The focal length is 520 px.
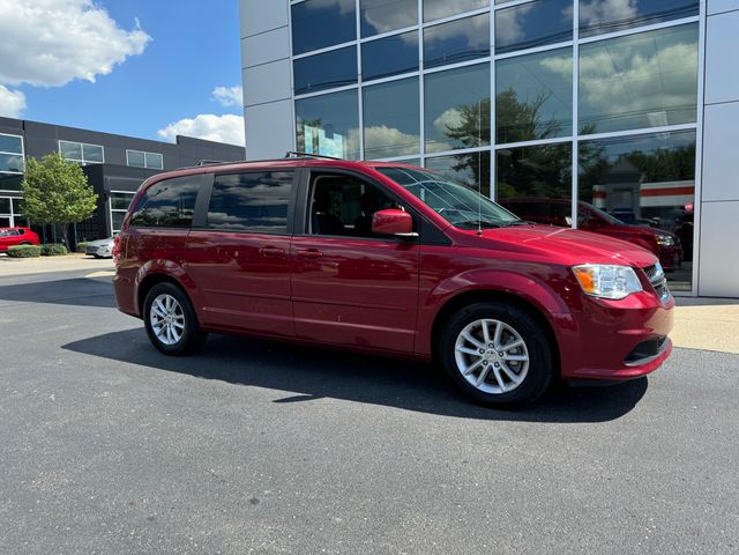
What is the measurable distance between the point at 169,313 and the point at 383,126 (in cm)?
724

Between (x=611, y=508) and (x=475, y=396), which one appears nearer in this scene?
(x=611, y=508)

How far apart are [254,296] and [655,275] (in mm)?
3276

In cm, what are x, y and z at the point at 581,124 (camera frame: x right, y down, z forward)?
(368, -266, 905)

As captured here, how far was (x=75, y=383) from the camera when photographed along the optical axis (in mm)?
4602

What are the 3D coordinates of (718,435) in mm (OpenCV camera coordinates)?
(2217, 1000, 3307)

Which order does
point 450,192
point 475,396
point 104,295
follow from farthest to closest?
point 104,295 > point 450,192 > point 475,396

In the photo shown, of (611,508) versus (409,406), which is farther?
(409,406)

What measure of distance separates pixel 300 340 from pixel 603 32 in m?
7.76

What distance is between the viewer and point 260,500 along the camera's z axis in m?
2.64

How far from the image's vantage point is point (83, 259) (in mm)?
25406

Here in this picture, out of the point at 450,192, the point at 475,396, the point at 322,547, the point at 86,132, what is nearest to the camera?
the point at 322,547

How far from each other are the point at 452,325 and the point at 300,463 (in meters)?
1.48

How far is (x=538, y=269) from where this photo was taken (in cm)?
355

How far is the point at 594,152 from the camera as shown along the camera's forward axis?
29.4ft

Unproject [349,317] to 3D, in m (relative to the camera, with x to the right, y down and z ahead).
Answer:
(-0.16, 0.32, 4.23)

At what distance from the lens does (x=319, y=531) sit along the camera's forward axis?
2.38m

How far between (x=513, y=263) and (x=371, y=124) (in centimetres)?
842

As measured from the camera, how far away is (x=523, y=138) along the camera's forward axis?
9.57 metres

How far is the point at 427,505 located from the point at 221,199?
3549 mm

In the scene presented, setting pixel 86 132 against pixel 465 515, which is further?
pixel 86 132

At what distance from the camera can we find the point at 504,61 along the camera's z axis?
9.66m

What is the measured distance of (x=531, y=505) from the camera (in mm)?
2547
